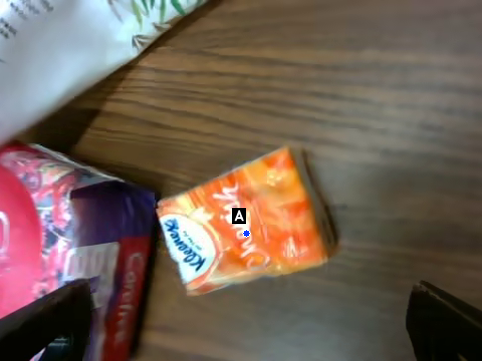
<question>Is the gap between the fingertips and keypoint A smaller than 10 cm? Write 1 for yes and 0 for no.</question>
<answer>1</answer>
